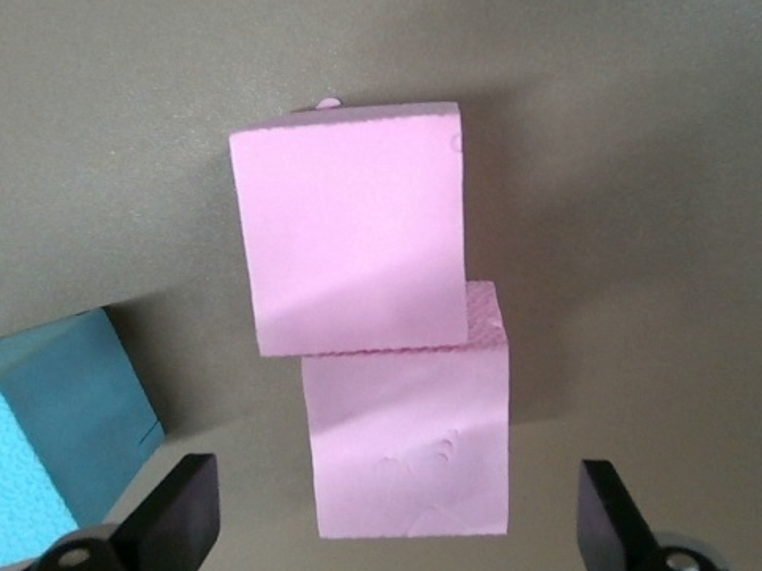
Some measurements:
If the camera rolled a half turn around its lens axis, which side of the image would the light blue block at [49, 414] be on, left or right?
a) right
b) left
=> a) right
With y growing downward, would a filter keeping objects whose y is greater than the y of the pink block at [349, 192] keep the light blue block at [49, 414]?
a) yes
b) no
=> a) yes
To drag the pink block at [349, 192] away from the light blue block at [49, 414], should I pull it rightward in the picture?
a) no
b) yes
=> b) yes
